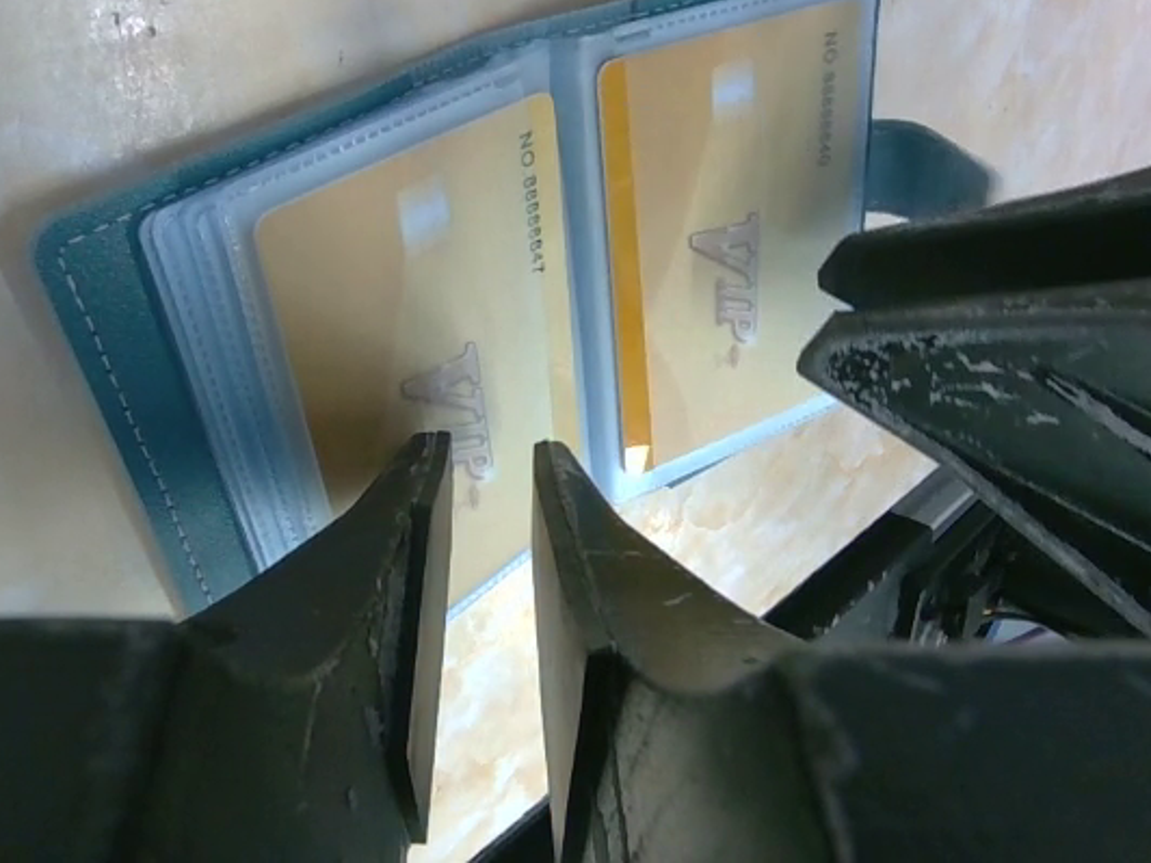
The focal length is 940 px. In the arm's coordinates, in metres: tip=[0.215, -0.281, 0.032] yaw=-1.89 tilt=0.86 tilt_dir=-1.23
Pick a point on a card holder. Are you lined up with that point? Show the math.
Card holder: pixel (342, 290)
Going straight down, the gripper lands at: (406, 423)
Gap right in the image ≈ -0.020 m
Gap up in the image ≈ 0.032 m
Image right, in the arm's axes = (cos(yaw), sin(yaw)) = (cos(-1.89), sin(-1.89)) = (-0.314, -0.949)
Image up, in the arm's axes = (-sin(yaw), cos(yaw)) = (0.949, -0.314)
Move = gap right × image right + gap up × image up = -0.020 × (-0.314, -0.949) + 0.032 × (0.949, -0.314) = (0.037, 0.009) m
Goal = tip + move = (0.215, -0.281) + (0.037, 0.009) = (0.252, -0.272) m
Length of the move = √(0.037² + 0.009²) = 0.038 m
Lined up (within 0.02 m)? 0.038 ≥ 0.02, so no
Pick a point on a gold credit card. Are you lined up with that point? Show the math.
Gold credit card: pixel (412, 256)
Going straight down, the gripper lands at: (406, 423)
Gap right in the image ≈ -0.008 m
Gap up in the image ≈ 0.034 m
Image right, in the arm's axes = (cos(yaw), sin(yaw)) = (cos(-1.89), sin(-1.89)) = (-0.314, -0.949)
Image up, in the arm's axes = (-sin(yaw), cos(yaw)) = (0.949, -0.314)
Move = gap right × image right + gap up × image up = -0.008 × (-0.314, -0.949) + 0.034 × (0.949, -0.314) = (0.035, -0.003) m
Goal = tip + move = (0.215, -0.281) + (0.035, -0.003) = (0.250, -0.284) m
Length of the move = √(0.035² + (-0.003)²) = 0.035 m
Lined up (within 0.02 m)? 0.035 ≥ 0.02, so no
